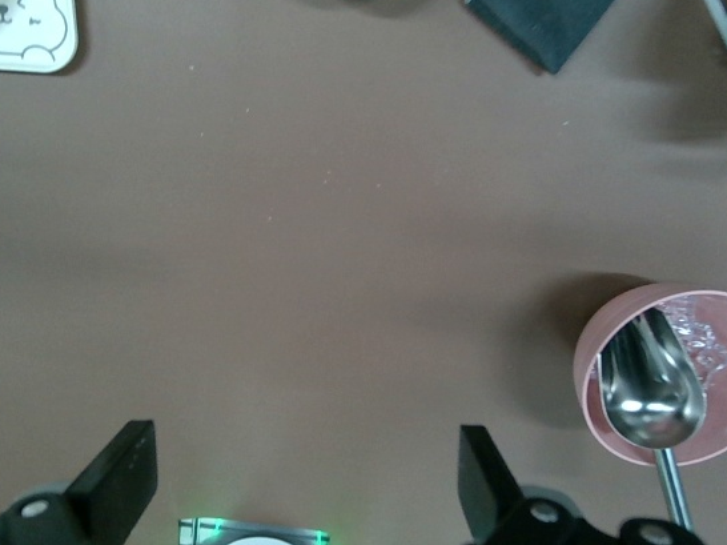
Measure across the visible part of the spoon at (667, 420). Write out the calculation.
True span ≈ 8.5 cm
Edge pixels: (631, 442), (705, 398)
Span in pixels = √((705 − 631)² + (442 − 398)²) = 86 px
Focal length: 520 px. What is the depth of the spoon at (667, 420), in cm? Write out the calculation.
Distance = focal length × true span ÷ span in pixels = 520 × 8.5 ÷ 86 = 51.4 cm
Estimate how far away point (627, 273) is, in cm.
56.2
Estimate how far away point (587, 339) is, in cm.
52.3
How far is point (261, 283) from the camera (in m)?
0.565
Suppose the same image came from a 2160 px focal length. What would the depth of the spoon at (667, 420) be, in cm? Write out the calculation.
Distance = focal length × true span ÷ span in pixels = 2160 × 8.5 ÷ 86 = 213.5 cm
